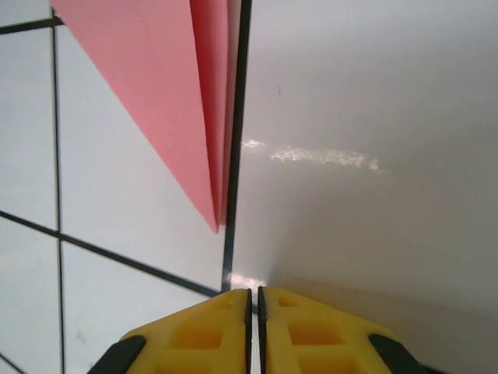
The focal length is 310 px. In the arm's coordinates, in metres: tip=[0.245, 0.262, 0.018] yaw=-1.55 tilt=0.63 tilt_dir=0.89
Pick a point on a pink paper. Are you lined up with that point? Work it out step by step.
Pink paper: pixel (141, 44)
Spot straight below the gripper: (266, 294)
Error right in the image: about -0.047 m
Error up in the image: about 0.088 m
Image right, in the arm's axes = (cos(yaw), sin(yaw)) = (cos(-1.55), sin(-1.55)) = (0.021, -1.000)
Image up, in the arm's axes = (-sin(yaw), cos(yaw)) = (1.000, 0.021)
Move = error right * image right + error up * image up = -0.047 * (0.021, -1.000) + 0.088 * (1.000, 0.021) = (0.087, 0.049) m
Target = tip + move = (0.245, 0.262) + (0.087, 0.049) = (0.332, 0.311) m
Length of the move = sqrt(0.087^2 + 0.049^2) = 0.100 m
Lined up (within 0.02 m)? 0.100 >= 0.02, so no
